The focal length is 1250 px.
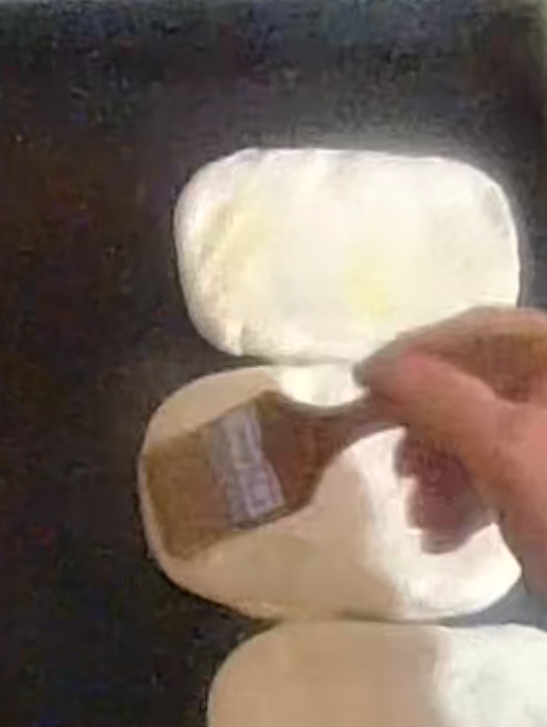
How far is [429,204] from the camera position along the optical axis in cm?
62.3

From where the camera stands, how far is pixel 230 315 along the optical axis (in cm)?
57.7

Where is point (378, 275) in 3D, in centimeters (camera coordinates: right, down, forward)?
(4.8, -4.0, 60.1)

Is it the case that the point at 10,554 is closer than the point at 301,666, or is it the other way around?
the point at 301,666

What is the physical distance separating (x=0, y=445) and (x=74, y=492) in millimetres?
51

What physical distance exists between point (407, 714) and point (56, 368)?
11.87 inches

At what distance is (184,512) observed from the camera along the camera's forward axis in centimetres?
50.5

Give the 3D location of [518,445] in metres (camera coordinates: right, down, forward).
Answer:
(0.074, 0.026, 0.389)

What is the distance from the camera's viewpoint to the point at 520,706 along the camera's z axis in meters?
0.500

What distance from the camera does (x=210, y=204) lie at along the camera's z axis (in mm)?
607

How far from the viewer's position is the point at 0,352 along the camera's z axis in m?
0.683

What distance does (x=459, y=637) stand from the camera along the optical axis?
0.511 metres

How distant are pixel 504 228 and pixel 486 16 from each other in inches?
5.21

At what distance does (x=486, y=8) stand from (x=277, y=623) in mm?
355

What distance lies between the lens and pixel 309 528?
0.519 m

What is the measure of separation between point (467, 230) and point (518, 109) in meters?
0.108

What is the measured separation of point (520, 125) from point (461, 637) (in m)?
0.301

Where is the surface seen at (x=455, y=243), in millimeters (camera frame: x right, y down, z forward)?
(85, -55, 612)

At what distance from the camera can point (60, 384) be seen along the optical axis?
2.294 feet
